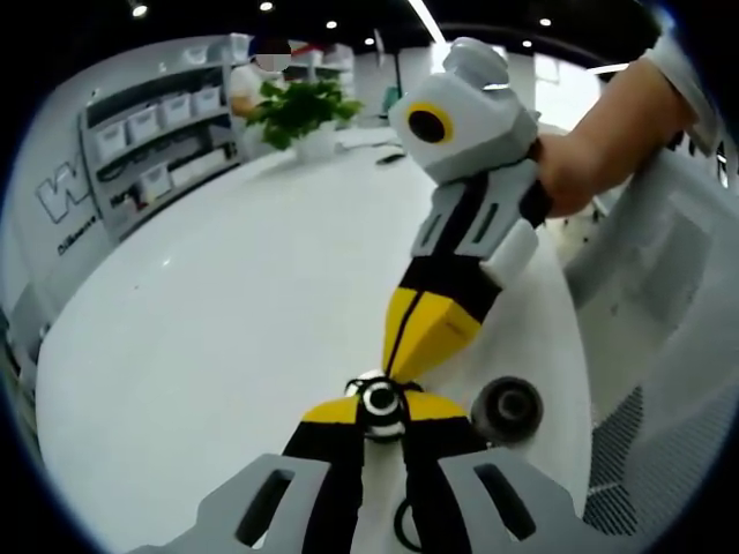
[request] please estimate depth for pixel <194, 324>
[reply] 198 millimetres
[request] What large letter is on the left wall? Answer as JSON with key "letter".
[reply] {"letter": "W"}
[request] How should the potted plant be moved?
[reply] Hold it by its pot and keep it upright, so the leaves aren't crushed.
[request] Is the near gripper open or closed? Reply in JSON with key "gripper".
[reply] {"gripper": "closed"}
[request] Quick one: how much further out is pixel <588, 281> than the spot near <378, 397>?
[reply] 66 millimetres
